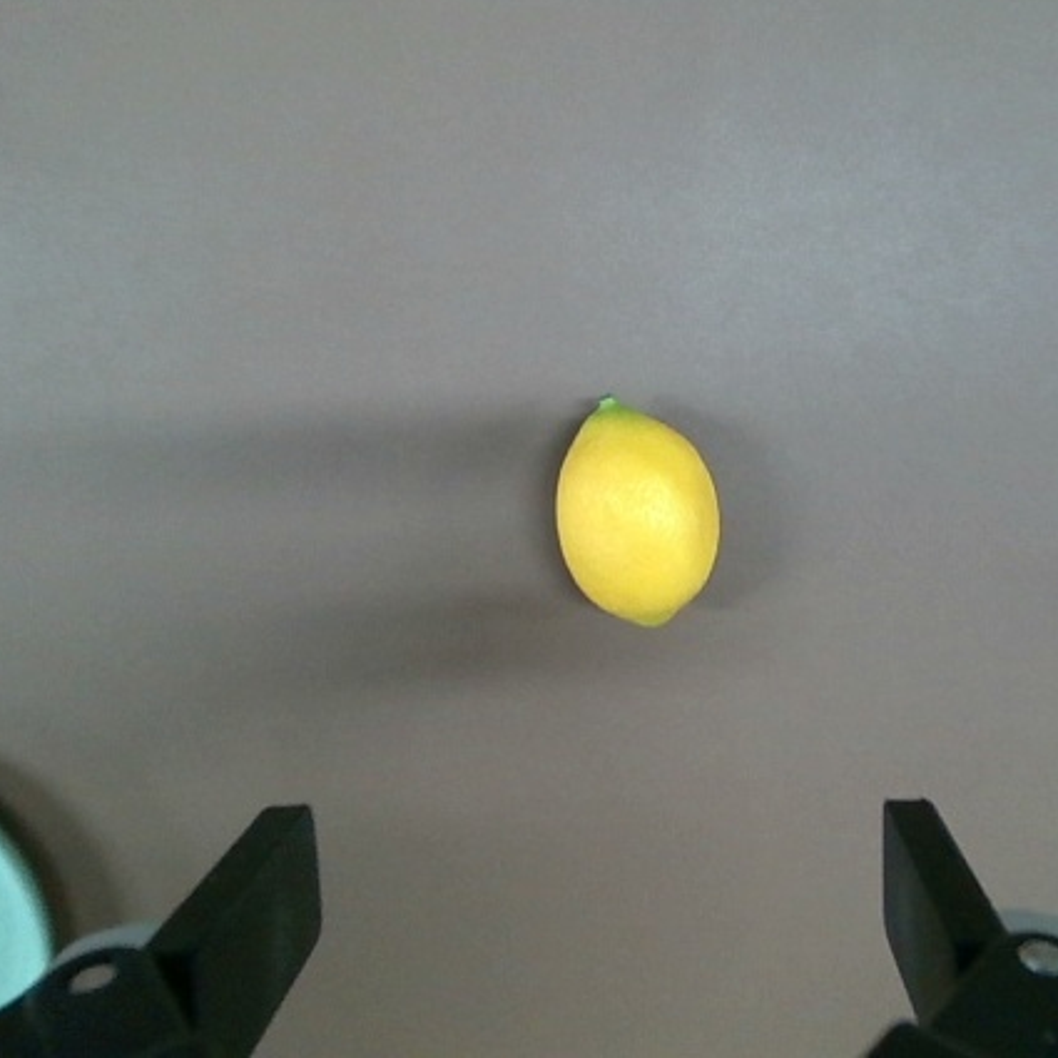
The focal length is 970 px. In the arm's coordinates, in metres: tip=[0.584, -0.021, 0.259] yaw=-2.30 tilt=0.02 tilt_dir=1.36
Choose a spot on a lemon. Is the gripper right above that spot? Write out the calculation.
Lemon: at (636, 499)
Spot straight below the gripper: (640, 556)
Gap right in the picture ~ -0.001 m
Gap up in the picture ~ 0.022 m
Picture right, in the arm's axes = (cos(yaw), sin(yaw)) = (cos(-2.30), sin(-2.30)) = (-0.666, -0.746)
Picture up, in the arm's axes = (-sin(yaw), cos(yaw)) = (0.746, -0.666)
Move = gap right * picture right + gap up * picture up = -0.001 * (-0.666, -0.746) + 0.022 * (0.746, -0.666) = (0.017, -0.014) m
New position = tip + move = (0.584, -0.021) + (0.017, -0.014) = (0.601, -0.035) m
Distance to move = sqrt(0.017**2 + (-0.014)**2) = 0.022 m
Lined up (within 0.02 m)? 0.022 >= 0.02, so no
